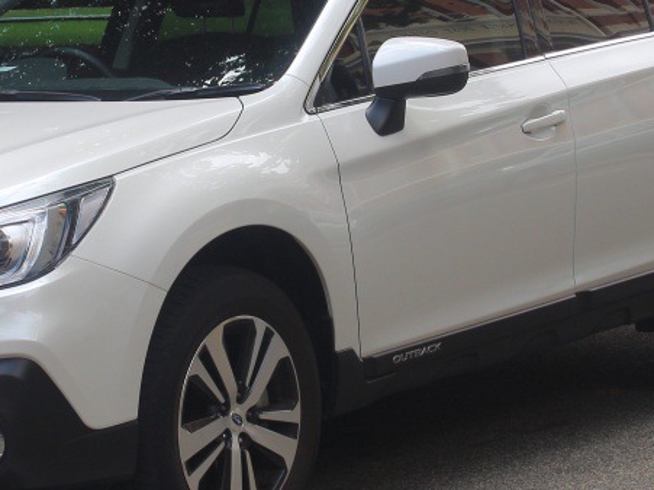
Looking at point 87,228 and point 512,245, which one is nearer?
point 87,228

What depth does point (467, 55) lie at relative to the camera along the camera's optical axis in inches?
221

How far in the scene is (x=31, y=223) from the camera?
4348 millimetres

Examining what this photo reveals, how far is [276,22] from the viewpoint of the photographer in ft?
17.7

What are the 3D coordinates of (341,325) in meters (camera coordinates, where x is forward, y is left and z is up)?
(5.14, -0.04, -0.23)

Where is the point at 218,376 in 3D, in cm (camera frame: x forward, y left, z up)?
(474, 29, -35)

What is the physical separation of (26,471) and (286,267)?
112 centimetres

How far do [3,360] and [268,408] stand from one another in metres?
0.95

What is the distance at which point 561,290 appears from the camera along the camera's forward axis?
6005 mm

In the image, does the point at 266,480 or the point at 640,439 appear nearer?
the point at 266,480

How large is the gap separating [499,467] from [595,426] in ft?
2.34

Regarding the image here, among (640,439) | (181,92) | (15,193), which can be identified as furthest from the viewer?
(640,439)

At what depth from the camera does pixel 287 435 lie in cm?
499

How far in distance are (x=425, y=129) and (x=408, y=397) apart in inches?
77.1

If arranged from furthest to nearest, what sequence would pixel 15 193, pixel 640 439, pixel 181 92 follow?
1. pixel 640 439
2. pixel 181 92
3. pixel 15 193

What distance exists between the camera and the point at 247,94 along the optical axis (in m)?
5.07

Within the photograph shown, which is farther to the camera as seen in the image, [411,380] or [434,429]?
[434,429]

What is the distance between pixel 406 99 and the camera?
5382 millimetres

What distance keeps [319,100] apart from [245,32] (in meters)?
0.37

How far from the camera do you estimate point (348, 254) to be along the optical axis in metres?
5.13

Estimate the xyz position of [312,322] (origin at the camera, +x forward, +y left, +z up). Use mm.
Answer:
(5175, 42, -222)

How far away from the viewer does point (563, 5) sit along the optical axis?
626 cm

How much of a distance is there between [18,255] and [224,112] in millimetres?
870
